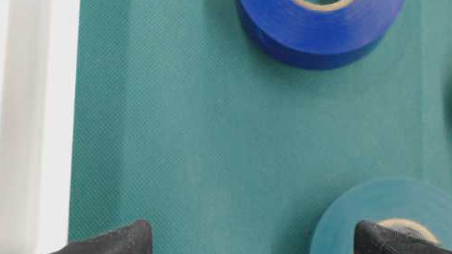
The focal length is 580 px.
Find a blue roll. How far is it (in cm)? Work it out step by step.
Location: (309, 36)
Opposite edges: (247, 32), (385, 32)
Size in the image = 385 − 247 = 138 px
Actual size ≈ 5.9 cm
Distance from the camera = focal length × actual size ÷ size in the image = 580 × 5.9 ÷ 138 = 24.8 cm
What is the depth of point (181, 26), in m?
0.260
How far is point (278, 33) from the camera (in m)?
0.242
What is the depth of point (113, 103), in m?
0.252
